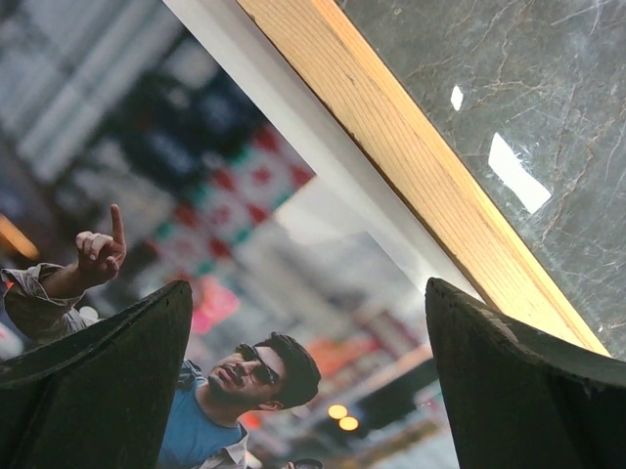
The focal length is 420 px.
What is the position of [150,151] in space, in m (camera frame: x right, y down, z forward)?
(-0.056, -0.029, 0.146)

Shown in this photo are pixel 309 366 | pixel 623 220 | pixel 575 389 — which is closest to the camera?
pixel 575 389

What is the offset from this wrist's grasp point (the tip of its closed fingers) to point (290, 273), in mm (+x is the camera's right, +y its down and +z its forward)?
(-6, -4, 13)

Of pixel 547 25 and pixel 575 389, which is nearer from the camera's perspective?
pixel 575 389

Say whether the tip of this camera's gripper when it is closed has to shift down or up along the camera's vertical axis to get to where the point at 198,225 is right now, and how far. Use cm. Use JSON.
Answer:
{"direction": "up", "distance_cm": 2.2}

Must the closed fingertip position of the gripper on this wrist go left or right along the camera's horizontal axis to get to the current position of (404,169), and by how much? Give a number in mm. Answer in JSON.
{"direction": "right", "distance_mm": 30}

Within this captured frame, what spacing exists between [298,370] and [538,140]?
0.418 feet

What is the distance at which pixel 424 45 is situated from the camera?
0.13 m

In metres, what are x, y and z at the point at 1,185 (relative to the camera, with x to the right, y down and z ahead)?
(-0.115, -0.018, 0.155)

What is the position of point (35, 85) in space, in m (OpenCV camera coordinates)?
(-0.093, -0.050, 0.140)

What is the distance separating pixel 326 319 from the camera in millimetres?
169

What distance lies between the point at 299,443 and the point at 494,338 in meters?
0.14

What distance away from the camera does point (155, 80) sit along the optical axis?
0.14 meters

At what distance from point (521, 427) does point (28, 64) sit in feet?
0.56

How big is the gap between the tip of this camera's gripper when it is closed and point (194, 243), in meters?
0.05

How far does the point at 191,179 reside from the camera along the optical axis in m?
0.15

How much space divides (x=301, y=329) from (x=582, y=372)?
0.12m

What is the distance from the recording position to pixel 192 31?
0.427 ft

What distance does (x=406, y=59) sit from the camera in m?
0.13

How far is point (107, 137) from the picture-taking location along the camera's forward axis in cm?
14.5

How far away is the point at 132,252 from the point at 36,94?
0.06 meters

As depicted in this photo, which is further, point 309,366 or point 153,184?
point 309,366

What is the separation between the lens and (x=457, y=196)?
0.422 ft

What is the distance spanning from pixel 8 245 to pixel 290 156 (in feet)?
0.39

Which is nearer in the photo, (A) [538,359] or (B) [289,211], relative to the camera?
(A) [538,359]

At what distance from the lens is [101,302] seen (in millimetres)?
174

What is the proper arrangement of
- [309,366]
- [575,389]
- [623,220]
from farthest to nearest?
[309,366]
[623,220]
[575,389]
